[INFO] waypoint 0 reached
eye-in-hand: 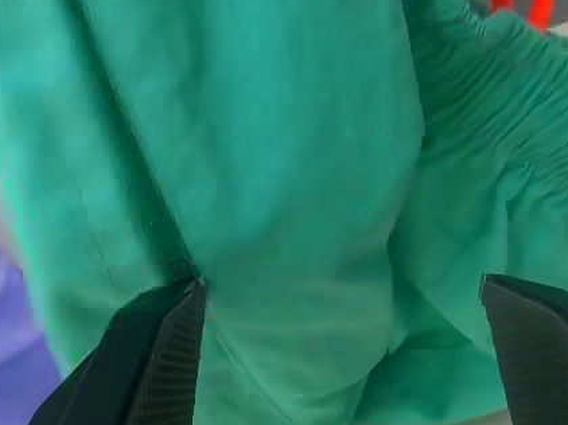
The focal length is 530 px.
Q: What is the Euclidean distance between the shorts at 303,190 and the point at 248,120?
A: 1.6cm
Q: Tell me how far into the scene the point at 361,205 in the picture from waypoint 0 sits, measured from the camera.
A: 10.5cm
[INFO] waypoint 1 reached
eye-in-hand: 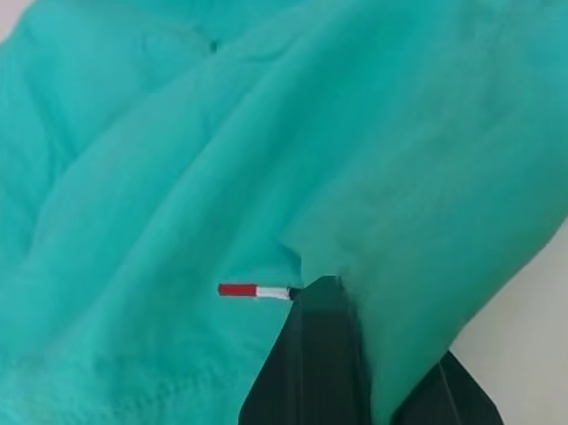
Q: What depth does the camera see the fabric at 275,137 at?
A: 13.5cm
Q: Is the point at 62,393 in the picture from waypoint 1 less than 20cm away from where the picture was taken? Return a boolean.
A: true
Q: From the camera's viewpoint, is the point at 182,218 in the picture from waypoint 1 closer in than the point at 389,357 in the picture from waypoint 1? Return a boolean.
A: false
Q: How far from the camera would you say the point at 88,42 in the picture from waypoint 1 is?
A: 20.3cm
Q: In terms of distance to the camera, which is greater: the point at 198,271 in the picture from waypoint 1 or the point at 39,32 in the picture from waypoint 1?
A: the point at 39,32 in the picture from waypoint 1
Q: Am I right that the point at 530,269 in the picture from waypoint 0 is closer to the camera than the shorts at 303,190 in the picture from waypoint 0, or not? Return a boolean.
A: false
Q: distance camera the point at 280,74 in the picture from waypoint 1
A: 13.6cm
